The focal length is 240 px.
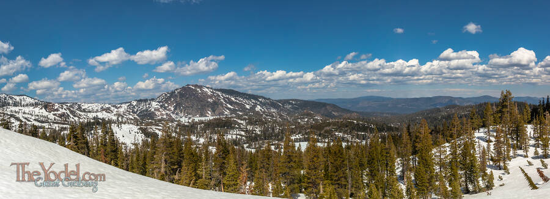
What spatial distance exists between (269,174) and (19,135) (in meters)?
58.9

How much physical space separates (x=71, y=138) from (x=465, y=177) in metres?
92.1

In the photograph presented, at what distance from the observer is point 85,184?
9773 mm

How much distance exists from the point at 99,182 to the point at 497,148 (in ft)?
294

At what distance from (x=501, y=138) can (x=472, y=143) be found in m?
7.06

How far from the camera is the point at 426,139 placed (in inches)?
2739

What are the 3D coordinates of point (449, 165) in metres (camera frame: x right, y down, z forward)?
(45.84, 17.26, 63.06)

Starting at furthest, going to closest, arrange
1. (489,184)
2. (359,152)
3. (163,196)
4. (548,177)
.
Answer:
(359,152), (489,184), (548,177), (163,196)

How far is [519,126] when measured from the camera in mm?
76062

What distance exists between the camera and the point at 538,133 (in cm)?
7950

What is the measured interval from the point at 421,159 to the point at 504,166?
798 inches

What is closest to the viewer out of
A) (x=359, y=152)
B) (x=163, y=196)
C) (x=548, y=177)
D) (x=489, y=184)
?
(x=163, y=196)

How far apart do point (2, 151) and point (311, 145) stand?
163 ft

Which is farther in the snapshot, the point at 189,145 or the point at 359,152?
the point at 359,152

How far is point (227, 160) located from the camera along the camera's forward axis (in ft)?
169

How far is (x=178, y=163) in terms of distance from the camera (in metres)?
50.8

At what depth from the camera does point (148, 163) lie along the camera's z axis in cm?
5438

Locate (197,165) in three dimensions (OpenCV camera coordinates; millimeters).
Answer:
(-16617, 14121, 51594)

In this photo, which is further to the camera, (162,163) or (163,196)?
(162,163)

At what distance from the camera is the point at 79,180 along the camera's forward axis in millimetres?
9898

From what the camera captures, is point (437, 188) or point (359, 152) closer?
point (437, 188)

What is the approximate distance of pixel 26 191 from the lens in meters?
7.62

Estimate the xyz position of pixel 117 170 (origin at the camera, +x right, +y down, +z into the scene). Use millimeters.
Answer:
(-9450, 4239, 14414)
